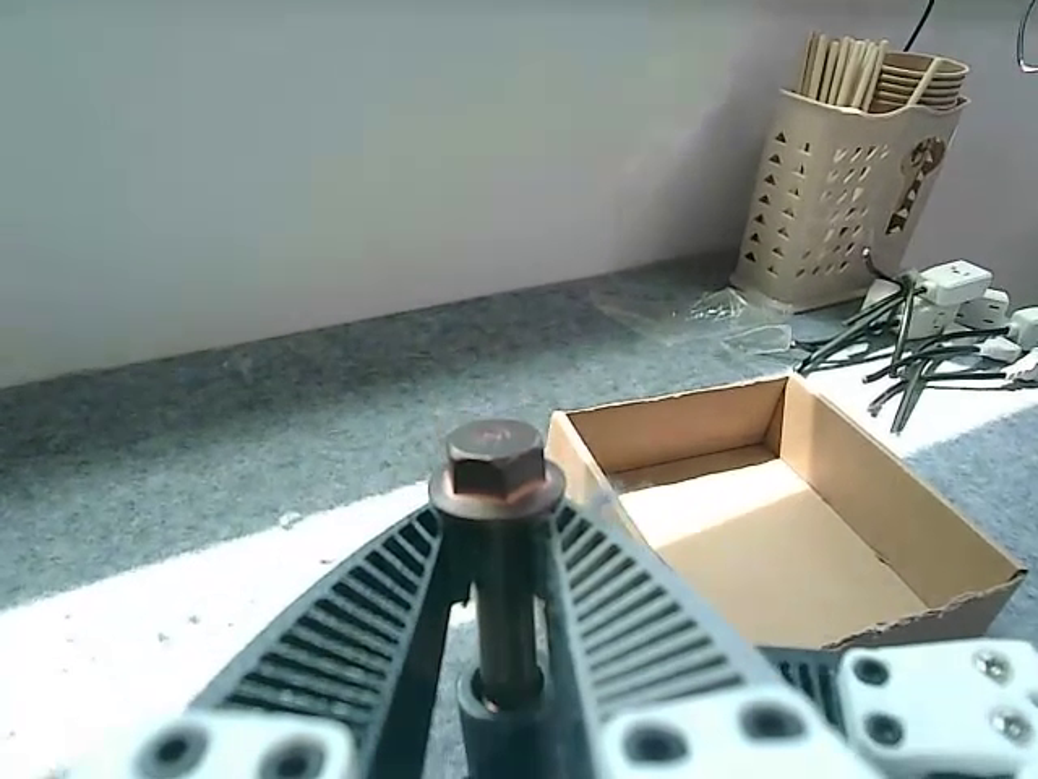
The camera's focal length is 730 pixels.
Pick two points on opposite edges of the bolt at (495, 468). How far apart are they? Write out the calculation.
Physical size ≈ 1.2 cm
Endpoints: (495, 419), (495, 497)
Size in the image = 497 - 419 = 78 px
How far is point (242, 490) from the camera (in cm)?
37.4
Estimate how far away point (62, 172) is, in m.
0.388
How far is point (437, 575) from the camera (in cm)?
10.8
